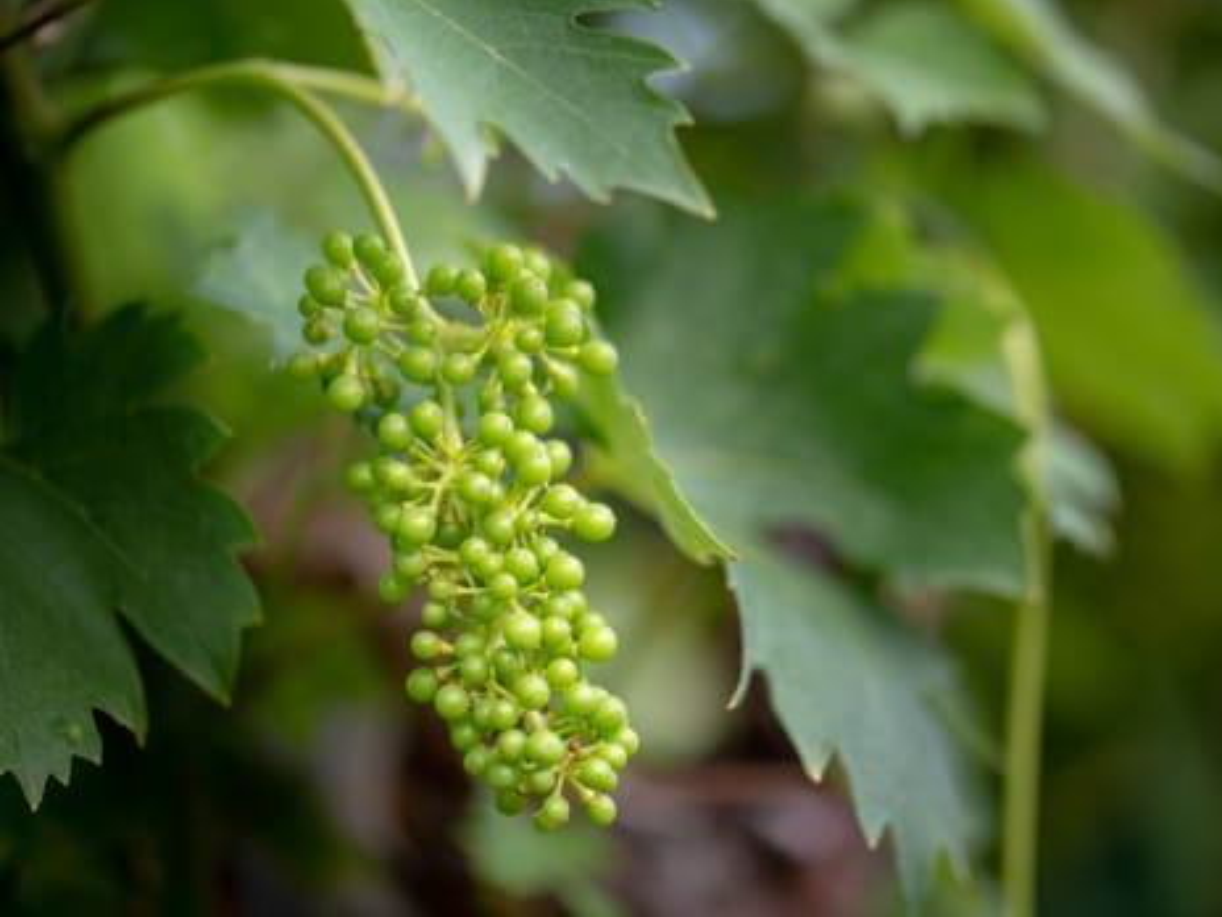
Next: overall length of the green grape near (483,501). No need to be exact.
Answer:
approximately 80 millimeters
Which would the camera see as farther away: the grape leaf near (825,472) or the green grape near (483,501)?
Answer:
the grape leaf
